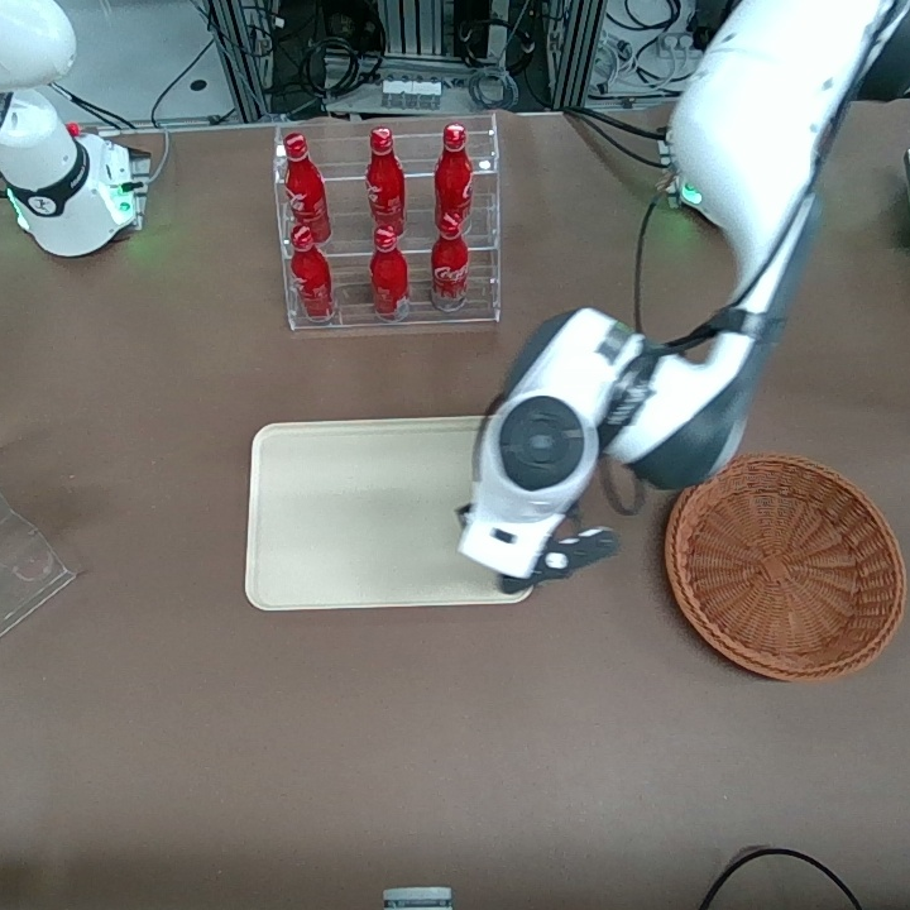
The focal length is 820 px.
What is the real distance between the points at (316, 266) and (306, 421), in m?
0.219
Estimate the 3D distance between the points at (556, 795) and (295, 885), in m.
0.325
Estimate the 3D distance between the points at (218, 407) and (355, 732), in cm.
49.9
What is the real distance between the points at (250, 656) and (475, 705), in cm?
29.5
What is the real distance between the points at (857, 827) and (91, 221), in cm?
133.4
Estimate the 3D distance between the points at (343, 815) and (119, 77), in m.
2.216
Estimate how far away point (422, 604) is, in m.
1.067
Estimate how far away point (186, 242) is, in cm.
131.0
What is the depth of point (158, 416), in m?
1.194
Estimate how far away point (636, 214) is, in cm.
128.6
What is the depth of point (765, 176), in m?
0.605
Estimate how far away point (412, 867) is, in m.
0.955
